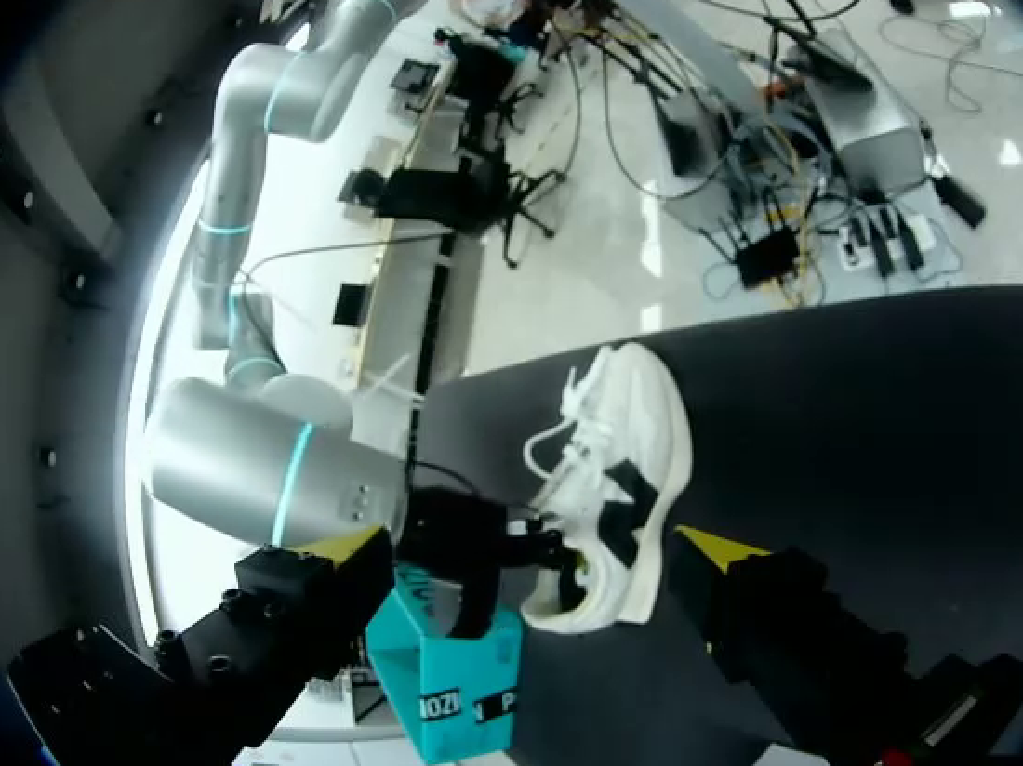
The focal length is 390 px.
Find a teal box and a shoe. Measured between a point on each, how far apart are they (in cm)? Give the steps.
Teal box: pixel (447, 685), depth ≈ 42.0 cm
Shoe: pixel (612, 489), depth ≈ 32.5 cm
Difference across the image ≈ 37.9 cm
Depth difference = 42.0 - 32.5 = 9.5 cm
Distance = sqrt(difference across the image^2 + depth difference^2) = sqrt(37.9^2 + 9.5^2) = 39.1 cm
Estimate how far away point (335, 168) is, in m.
2.860
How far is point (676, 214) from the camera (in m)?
0.998
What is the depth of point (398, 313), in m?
3.242
